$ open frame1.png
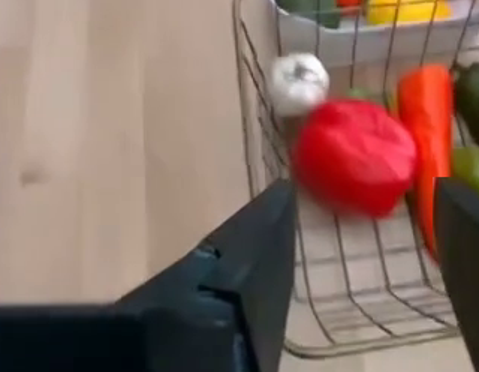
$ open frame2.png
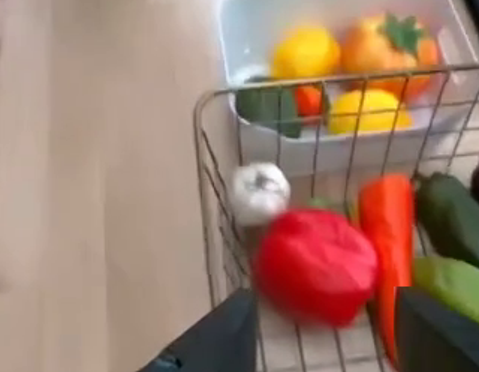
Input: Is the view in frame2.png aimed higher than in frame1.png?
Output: yes
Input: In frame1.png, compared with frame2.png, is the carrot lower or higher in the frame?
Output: higher
